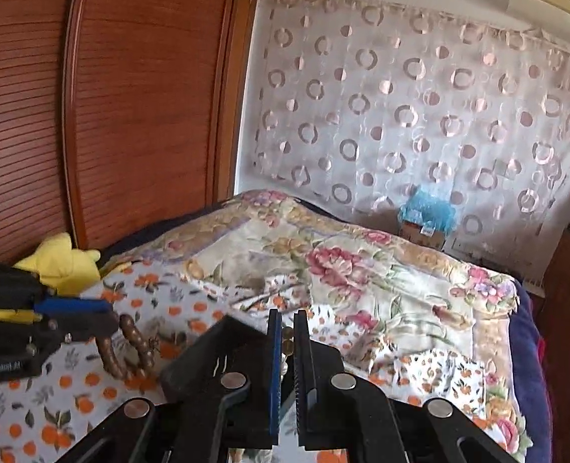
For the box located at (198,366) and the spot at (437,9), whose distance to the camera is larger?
spot at (437,9)
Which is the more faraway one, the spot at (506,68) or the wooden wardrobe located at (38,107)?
spot at (506,68)
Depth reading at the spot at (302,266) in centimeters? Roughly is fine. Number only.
112
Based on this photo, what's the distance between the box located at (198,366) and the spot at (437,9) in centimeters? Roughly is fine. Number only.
219
